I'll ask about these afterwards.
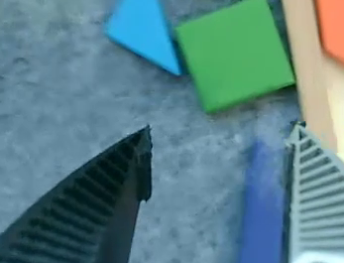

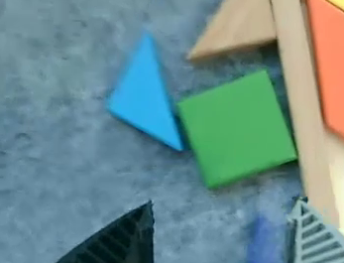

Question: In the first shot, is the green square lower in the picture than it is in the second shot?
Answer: no

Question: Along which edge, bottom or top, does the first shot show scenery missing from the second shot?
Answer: bottom

